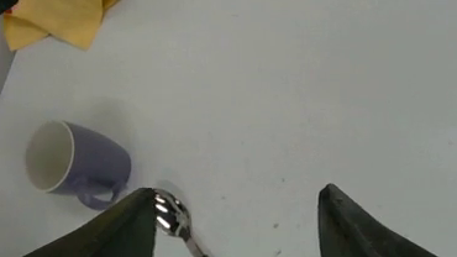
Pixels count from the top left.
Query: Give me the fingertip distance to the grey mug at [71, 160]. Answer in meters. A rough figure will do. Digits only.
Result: 0.41
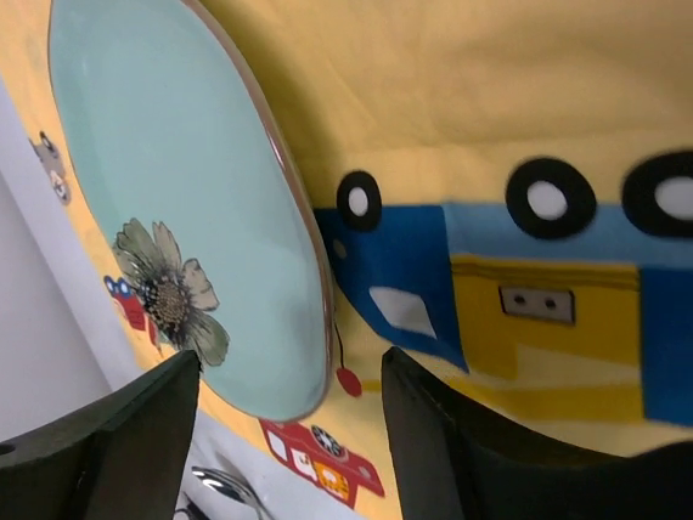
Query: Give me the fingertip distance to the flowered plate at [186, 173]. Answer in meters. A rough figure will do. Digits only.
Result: 0.10
